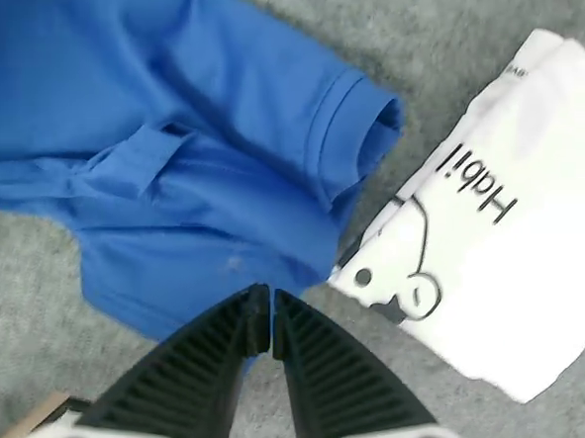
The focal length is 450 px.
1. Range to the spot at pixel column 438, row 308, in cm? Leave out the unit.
25.5
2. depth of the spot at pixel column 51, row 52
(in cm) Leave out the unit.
22.0
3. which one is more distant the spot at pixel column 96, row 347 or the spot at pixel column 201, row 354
spot at pixel column 96, row 347
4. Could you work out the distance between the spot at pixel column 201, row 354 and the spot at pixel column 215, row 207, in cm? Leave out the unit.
13.1
